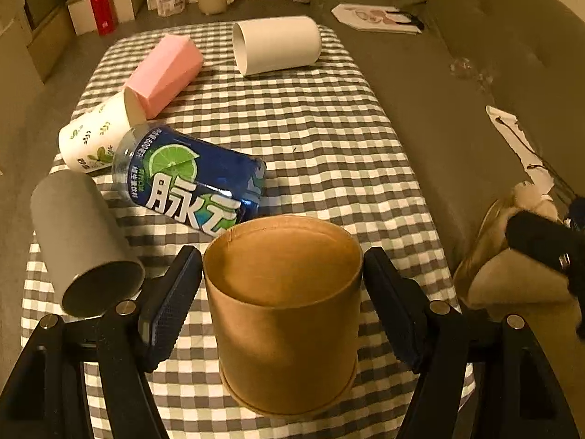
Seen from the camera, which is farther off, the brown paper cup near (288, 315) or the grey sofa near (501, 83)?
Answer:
The grey sofa
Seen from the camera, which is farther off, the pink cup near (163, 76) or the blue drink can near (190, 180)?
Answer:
The pink cup
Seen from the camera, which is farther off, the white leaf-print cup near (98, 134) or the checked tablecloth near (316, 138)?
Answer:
The checked tablecloth
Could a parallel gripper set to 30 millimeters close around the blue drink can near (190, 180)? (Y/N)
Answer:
N
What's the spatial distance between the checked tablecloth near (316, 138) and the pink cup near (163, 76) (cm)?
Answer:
17.5 centimeters
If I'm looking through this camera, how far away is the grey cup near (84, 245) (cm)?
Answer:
14.4 centimeters
